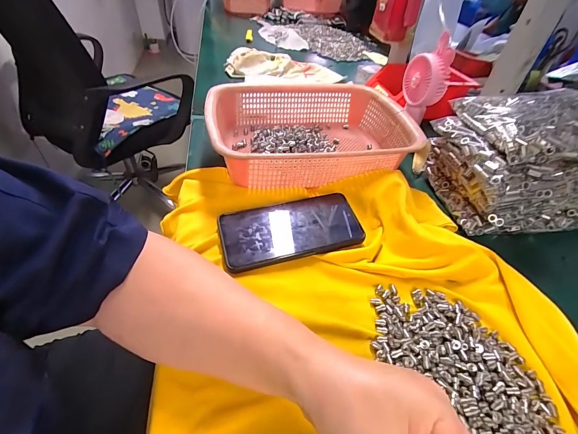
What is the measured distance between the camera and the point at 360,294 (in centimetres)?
31.6

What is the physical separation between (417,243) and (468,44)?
33.18 inches

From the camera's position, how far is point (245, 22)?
115.9 centimetres

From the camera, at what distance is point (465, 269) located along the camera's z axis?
332 mm

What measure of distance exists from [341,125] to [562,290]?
0.415 meters

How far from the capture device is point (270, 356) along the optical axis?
0.190 metres

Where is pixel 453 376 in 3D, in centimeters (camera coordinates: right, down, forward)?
(14.3, 13.8, 26.0)

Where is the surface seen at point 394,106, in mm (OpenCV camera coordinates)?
(166, -174, 470)

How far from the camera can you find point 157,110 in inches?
48.08

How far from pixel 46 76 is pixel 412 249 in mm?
1077

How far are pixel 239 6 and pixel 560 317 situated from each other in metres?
1.430

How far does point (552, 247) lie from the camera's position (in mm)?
405

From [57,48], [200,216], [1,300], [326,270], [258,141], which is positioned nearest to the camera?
[1,300]

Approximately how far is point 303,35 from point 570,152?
0.985 m

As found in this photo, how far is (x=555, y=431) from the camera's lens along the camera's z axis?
0.236 metres

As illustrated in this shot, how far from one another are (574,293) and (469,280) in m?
0.192

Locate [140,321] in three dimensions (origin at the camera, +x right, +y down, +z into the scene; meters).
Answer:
(-0.111, 0.078, 0.222)

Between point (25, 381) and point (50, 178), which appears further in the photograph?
point (50, 178)

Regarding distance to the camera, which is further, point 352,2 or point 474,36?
point 352,2

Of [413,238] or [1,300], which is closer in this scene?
[1,300]

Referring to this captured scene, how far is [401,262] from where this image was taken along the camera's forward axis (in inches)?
13.45

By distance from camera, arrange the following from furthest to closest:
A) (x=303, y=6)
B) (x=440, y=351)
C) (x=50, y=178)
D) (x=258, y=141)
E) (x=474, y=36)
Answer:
(x=303, y=6) > (x=474, y=36) > (x=258, y=141) > (x=440, y=351) > (x=50, y=178)

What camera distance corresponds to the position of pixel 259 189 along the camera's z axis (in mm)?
394
